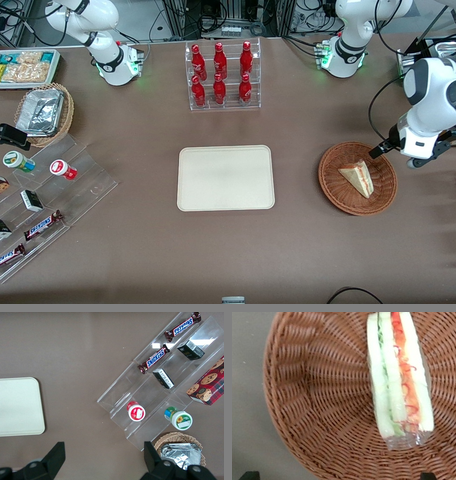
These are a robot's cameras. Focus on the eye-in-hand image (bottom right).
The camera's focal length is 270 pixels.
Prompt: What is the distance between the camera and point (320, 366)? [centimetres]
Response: 34.1 centimetres.

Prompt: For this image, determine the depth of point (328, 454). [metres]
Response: 0.344 metres.

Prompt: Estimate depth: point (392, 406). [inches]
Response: 9.2 inches.

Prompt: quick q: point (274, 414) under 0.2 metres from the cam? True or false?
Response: False.

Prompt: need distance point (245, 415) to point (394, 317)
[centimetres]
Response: 24.0 centimetres.

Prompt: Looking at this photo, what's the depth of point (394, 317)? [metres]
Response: 0.282 metres.

